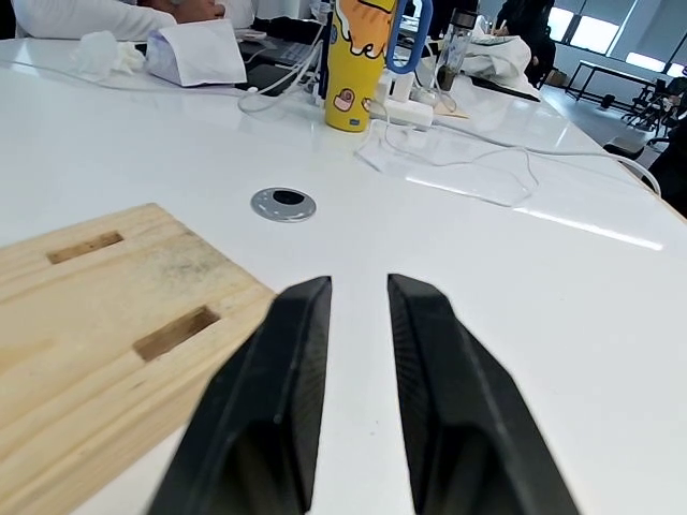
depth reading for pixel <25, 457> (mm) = 104
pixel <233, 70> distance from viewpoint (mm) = 554
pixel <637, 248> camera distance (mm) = 375
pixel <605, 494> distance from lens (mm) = 154
